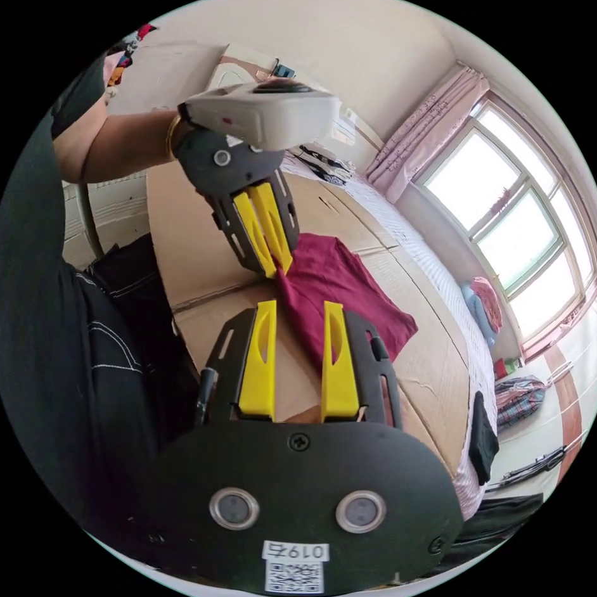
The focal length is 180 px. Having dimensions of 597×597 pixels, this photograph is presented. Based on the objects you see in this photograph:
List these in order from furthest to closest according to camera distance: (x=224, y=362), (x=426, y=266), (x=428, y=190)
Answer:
(x=428, y=190)
(x=426, y=266)
(x=224, y=362)

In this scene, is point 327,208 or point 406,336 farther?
point 327,208

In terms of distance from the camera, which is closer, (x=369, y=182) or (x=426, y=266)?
(x=426, y=266)

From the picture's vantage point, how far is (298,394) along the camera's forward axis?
0.182 meters

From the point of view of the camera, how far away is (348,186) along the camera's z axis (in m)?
1.054

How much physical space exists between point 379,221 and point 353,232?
49.7cm

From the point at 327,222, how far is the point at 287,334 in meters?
0.380

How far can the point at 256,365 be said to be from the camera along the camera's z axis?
74 mm

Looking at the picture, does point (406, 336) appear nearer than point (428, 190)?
Yes

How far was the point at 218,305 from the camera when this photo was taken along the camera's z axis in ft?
0.661

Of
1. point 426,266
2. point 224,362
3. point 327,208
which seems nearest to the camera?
point 224,362

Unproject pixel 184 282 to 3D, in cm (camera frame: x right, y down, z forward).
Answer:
(-13.8, -2.0, 18.9)

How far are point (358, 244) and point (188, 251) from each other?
44.1 cm

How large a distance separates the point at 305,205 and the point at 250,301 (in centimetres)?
38.4

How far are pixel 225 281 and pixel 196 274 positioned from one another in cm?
3.9

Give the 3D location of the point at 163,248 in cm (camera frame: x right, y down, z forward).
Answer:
(-18.5, -7.1, 19.9)

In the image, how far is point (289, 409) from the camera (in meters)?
0.169

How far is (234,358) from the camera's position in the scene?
7.6 centimetres

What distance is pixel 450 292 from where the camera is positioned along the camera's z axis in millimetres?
989

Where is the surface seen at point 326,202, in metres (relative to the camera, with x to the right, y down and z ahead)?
(0.102, -0.347, 0.589)

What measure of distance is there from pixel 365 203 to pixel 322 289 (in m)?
1.025

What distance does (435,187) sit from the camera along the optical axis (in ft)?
4.980

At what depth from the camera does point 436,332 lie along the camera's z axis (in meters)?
0.468
